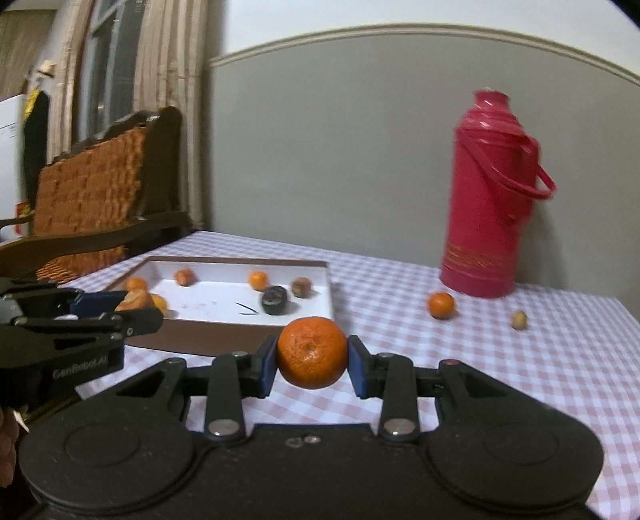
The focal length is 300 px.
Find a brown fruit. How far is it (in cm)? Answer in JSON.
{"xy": [185, 277], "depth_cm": 47.3}
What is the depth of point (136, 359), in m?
0.29
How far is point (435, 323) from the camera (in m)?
0.39
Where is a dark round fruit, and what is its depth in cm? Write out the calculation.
Pixel: (274, 299)
Endpoints: (274, 285), (274, 315)
Size in the image = 315 - 285 = 30 px
Real size ≈ 4.1 cm
Depth = focal length * real size / size in the image = 300 * 4.1 / 30 = 41.0 cm
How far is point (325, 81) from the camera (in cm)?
61.4
